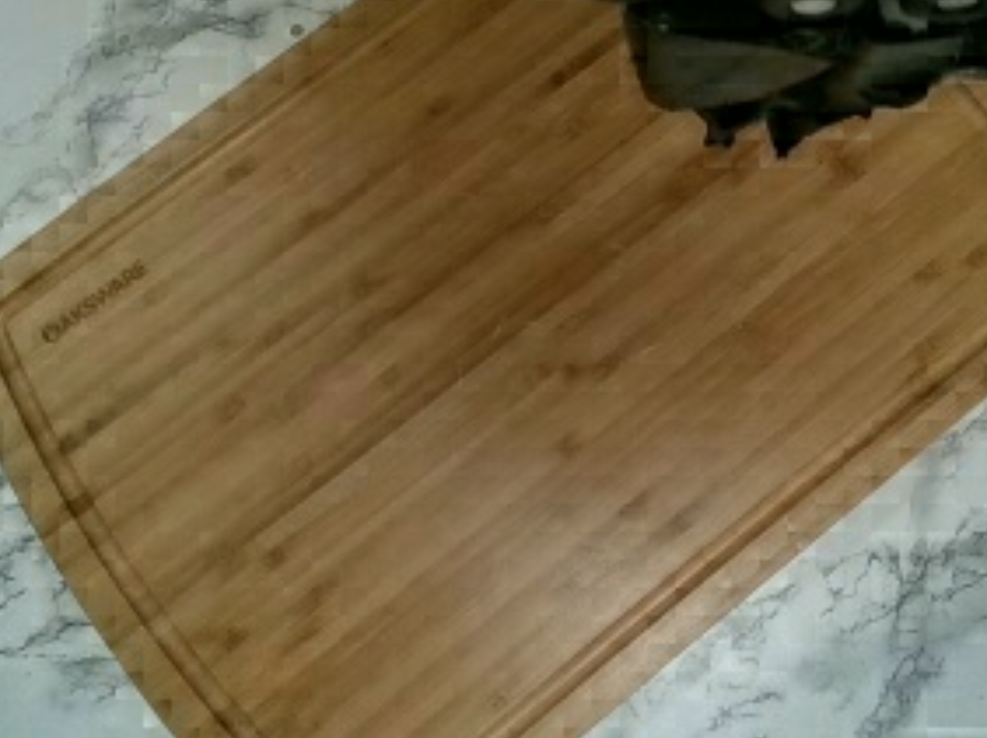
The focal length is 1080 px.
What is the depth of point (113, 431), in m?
0.436
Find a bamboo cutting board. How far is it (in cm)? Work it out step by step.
Position in the image: (509, 372)
Endpoints: (320, 31), (734, 608)
Size in pixels = sqrt((734 - 320)**2 + (608 - 31)**2) = 710 px
Real size ~ 29.6 cm
Depth = focal length * real size / size in pixels = 1080 * 29.6 / 710 = 45.0 cm
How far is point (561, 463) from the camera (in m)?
0.425
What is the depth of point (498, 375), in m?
0.432
